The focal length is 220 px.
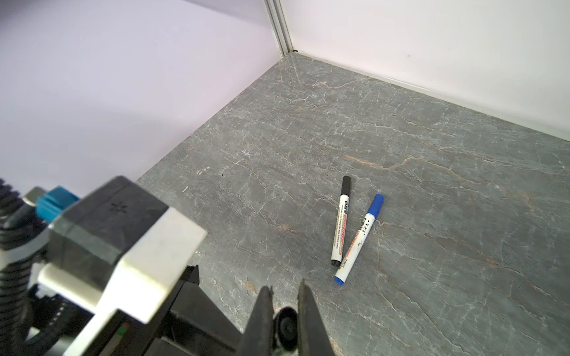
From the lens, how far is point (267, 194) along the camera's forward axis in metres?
0.425

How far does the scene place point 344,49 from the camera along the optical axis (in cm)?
54.9

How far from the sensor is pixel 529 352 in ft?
0.725

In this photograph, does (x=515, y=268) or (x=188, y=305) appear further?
(x=515, y=268)

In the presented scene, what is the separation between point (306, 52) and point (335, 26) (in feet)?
0.494

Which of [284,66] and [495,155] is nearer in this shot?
[495,155]

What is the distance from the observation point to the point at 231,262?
376mm

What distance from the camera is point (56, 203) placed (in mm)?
88

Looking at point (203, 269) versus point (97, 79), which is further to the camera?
point (97, 79)

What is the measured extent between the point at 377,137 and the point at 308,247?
22.8 cm

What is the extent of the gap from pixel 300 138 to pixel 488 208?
0.320 meters

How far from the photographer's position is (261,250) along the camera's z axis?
369 mm

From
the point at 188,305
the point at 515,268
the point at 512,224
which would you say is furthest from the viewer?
the point at 512,224

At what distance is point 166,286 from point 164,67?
0.601 m

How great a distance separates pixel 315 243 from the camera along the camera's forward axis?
1.136 ft

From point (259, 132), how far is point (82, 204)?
462 millimetres

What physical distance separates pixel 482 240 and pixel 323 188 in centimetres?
21.9

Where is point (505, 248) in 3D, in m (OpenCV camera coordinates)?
(0.263, 0.080, 0.268)

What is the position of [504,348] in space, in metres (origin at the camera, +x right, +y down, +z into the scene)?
(0.221, 0.162, 0.228)

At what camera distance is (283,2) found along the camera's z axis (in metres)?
0.609

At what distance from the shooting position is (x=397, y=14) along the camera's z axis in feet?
1.325

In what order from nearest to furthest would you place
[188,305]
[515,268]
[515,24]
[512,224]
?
1. [188,305]
2. [515,268]
3. [512,224]
4. [515,24]

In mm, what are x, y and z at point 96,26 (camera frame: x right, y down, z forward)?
(-384, -289, 440)
